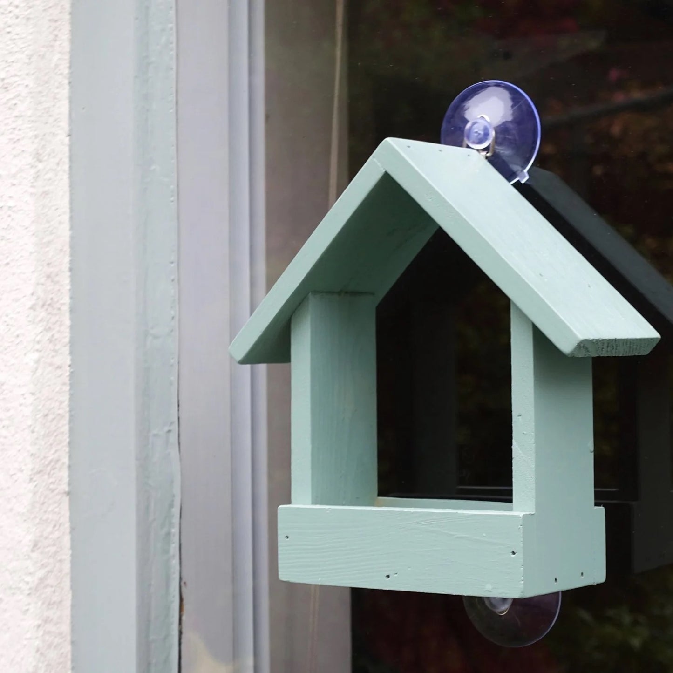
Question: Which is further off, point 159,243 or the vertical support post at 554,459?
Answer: point 159,243

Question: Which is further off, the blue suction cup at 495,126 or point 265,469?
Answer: point 265,469

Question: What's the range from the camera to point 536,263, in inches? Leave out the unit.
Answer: 25.9

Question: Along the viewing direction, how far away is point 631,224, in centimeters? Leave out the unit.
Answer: 78.4

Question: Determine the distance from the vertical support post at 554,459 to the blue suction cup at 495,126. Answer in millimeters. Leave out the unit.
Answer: 173

